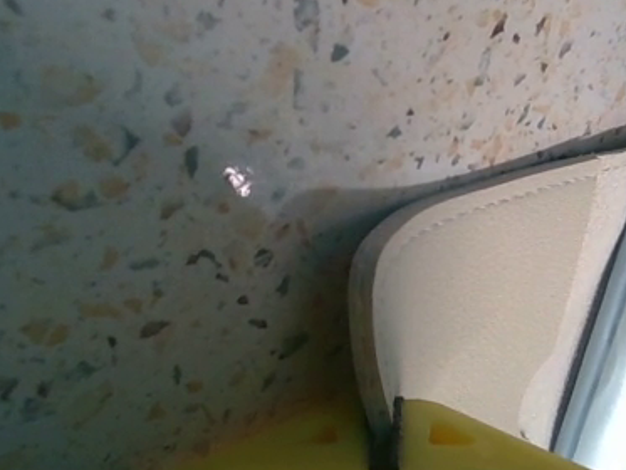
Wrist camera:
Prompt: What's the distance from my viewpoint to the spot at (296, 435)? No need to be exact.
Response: 8 centimetres

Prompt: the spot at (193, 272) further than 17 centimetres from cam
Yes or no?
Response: No

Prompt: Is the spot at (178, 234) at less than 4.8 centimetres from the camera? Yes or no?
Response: No

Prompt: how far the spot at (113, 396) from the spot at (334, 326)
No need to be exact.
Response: 3 centimetres

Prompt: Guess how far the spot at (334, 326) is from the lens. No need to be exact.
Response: 9 centimetres

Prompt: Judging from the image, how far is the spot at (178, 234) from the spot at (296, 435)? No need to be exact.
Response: 3 centimetres

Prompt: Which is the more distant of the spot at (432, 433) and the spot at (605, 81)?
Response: The spot at (605, 81)

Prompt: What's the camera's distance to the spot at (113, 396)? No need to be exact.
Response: 7 centimetres

